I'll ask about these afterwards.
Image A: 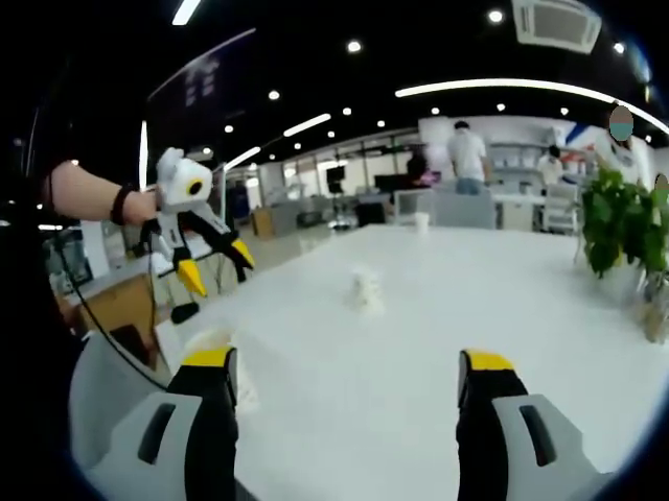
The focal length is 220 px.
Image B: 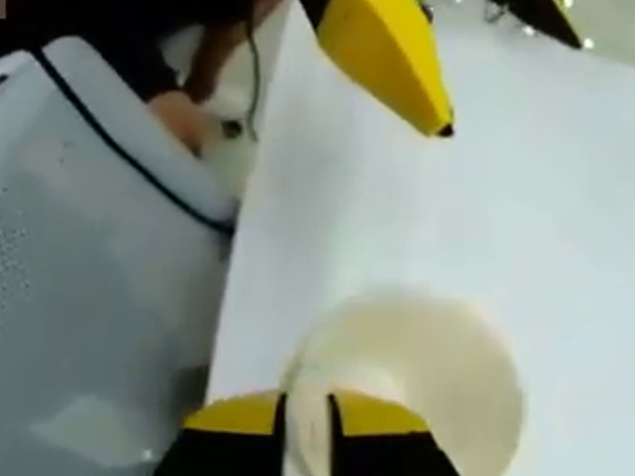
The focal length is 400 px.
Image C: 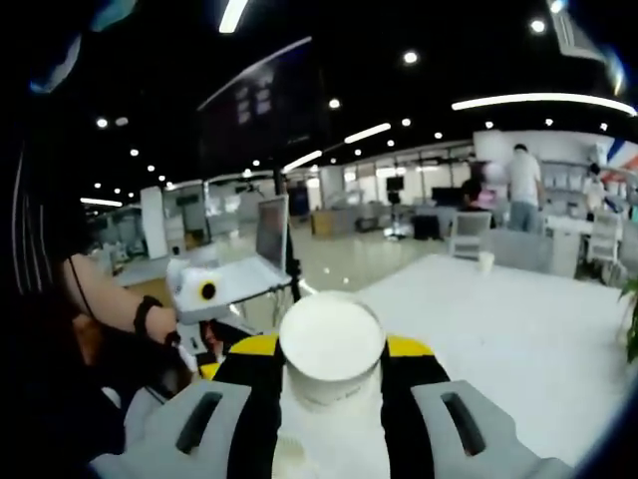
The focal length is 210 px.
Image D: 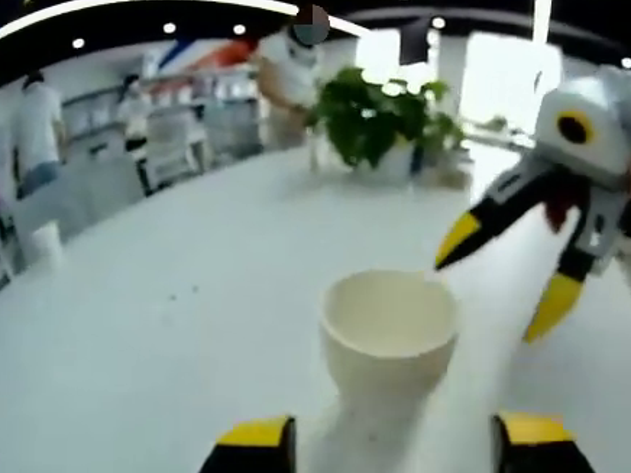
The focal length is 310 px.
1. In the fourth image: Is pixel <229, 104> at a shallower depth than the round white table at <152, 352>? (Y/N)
N
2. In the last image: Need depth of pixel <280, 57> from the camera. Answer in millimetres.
1350 millimetres
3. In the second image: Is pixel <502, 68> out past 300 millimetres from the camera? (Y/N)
Y
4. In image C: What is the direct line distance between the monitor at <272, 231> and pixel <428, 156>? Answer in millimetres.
5211 millimetres
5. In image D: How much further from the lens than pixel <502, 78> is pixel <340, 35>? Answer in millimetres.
1151 millimetres
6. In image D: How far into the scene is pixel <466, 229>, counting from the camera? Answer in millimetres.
208 millimetres
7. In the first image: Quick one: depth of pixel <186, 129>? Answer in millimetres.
525 millimetres
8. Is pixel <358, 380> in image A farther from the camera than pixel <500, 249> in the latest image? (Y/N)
N
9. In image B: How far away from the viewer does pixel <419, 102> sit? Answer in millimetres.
95 millimetres
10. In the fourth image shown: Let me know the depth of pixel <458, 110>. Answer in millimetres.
4384 millimetres
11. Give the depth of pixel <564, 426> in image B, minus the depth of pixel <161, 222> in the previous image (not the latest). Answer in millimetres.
-4031 millimetres
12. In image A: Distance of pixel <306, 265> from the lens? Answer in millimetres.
773 millimetres
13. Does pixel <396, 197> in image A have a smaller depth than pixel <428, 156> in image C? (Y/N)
Y
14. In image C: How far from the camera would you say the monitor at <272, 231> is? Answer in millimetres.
666 millimetres
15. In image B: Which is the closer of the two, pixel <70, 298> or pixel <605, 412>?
pixel <70, 298>
